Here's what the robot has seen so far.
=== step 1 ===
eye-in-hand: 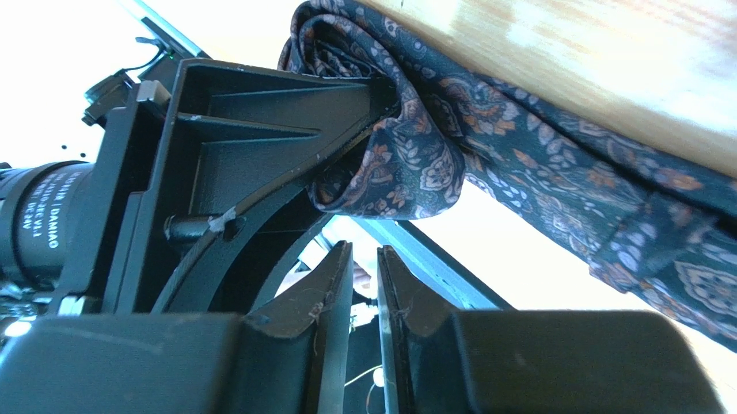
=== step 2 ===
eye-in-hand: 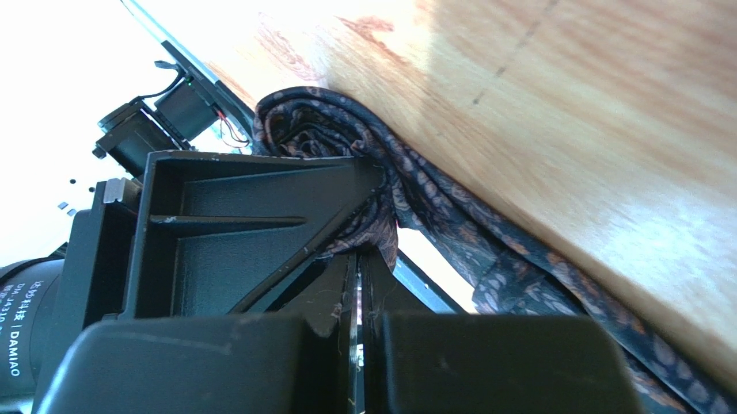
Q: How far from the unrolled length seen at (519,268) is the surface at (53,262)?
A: That's roughly 0.163 meters.
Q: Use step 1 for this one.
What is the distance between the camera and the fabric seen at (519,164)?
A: Close to 0.125 meters.
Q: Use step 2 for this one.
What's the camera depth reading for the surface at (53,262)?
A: Close to 0.137 meters.
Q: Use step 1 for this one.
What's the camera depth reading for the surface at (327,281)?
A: About 0.098 meters.
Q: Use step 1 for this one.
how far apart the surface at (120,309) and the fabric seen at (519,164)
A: Close to 0.130 meters.
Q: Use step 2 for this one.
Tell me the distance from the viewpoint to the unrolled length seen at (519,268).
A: I'd say 0.102 meters.
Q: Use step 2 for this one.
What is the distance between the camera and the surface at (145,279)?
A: Maybe 0.111 meters.
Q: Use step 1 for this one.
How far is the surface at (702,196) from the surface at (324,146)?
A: Somewhere around 0.104 meters.
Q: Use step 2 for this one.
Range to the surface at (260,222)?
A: Depth: 0.124 meters.
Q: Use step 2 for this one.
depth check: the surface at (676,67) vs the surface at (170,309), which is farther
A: The surface at (170,309).
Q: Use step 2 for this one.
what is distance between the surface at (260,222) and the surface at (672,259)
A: Close to 0.107 meters.
